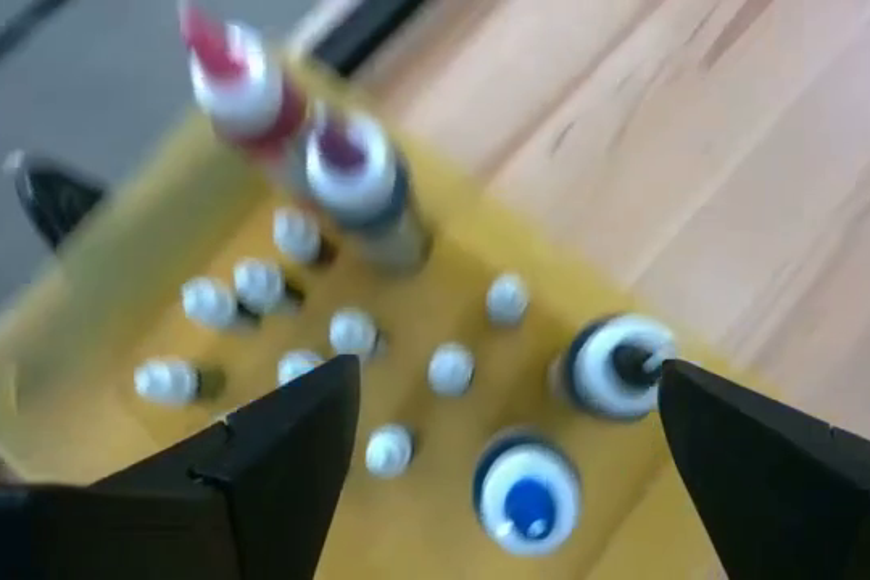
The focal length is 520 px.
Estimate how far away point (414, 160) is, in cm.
27.1
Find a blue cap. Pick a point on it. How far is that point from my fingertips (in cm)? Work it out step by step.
Where the fingertips would meet: pixel (521, 385), depth ≈ 11.0 cm
Blue cap: pixel (527, 493), depth ≈ 14.4 cm
Forward = object depth − fingertip depth = 14.4 − 11.0 = 3.4 cm
Right of the fingertips ≈ 0.5 cm
Down from the fingertips ≈ 3.6 cm
Distance = √(forward² + right² + down²) = √(3.4² + 0.5² + 3.6²) = 5.0 cm
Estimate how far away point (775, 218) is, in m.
0.253
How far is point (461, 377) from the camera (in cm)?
21.0
